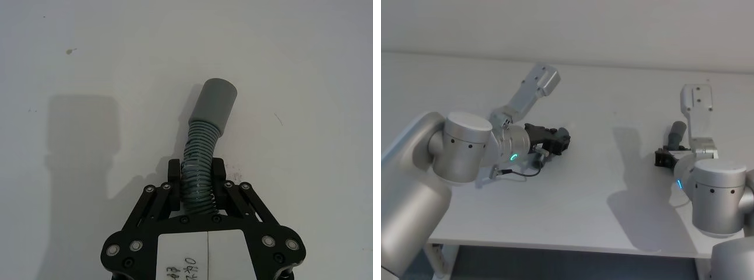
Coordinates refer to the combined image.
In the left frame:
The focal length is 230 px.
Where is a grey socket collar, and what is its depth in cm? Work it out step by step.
Pixel: (212, 105)
Endpoints: (198, 99), (230, 111)
Size in the image = √((230 - 198)² + (111 - 99)²) = 34 px
Actual size ≈ 2.6 cm
Depth = focal length · actual size / size in the image = 230 · 2.6 / 34 = 17.6 cm
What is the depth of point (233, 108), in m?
0.177
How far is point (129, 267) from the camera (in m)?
0.096
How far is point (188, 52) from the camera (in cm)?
19.3
